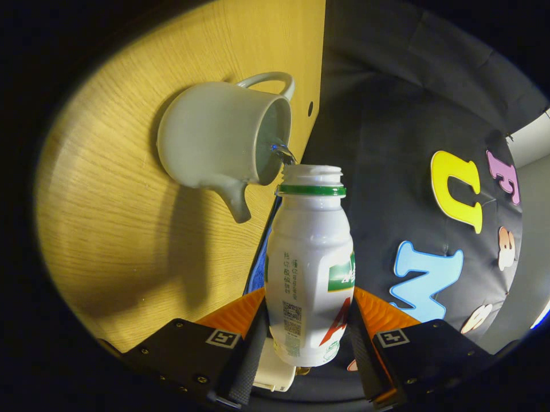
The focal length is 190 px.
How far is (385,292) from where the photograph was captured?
1.298 ft

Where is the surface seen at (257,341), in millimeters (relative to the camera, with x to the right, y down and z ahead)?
(-15, 90, 79)

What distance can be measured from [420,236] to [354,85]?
2.032 feet

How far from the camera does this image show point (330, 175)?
0.090m

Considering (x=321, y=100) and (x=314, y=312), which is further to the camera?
(x=321, y=100)

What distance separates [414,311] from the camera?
347 millimetres

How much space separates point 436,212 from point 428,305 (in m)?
0.352

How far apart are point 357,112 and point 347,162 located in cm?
21.0

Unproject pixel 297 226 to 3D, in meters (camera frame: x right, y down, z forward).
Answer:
(0.011, 0.012, 0.090)

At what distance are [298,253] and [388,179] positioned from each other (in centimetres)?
52.5

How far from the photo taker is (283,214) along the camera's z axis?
0.097m

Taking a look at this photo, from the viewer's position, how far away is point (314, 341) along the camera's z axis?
89 mm

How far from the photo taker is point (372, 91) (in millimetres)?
449

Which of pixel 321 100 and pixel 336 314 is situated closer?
pixel 336 314

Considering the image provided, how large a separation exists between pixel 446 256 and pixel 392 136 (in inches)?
19.10

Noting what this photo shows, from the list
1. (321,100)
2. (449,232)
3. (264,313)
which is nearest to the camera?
(264,313)

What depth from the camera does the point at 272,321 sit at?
10.4 cm

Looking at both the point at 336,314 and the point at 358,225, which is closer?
the point at 336,314

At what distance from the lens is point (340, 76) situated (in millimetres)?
467

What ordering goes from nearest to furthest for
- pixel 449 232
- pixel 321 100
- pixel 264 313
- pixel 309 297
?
pixel 309 297
pixel 264 313
pixel 449 232
pixel 321 100

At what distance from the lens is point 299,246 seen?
0.285 ft

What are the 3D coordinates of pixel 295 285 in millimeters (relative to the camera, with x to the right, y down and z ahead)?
(10, 47, 87)

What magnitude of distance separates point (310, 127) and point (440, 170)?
19.15 inches
